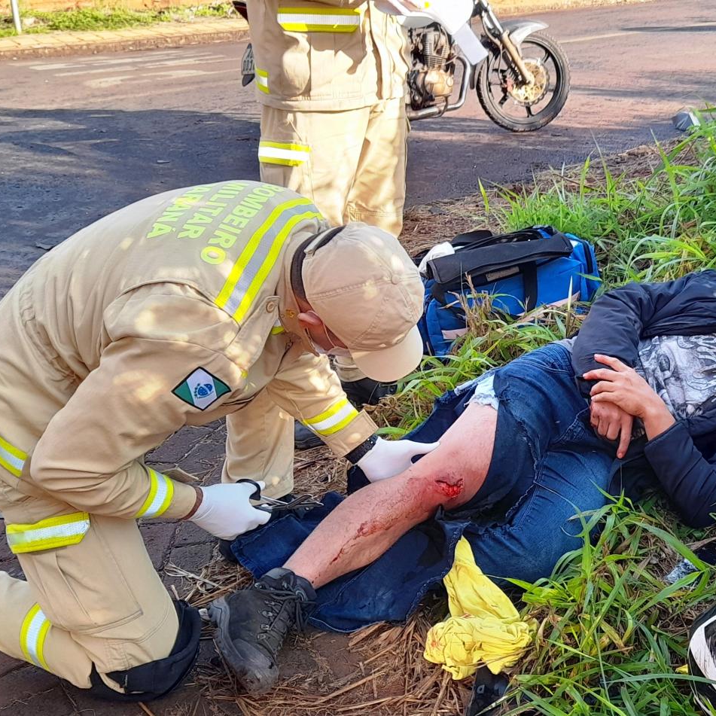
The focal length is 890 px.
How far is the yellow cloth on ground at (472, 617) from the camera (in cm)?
224.6
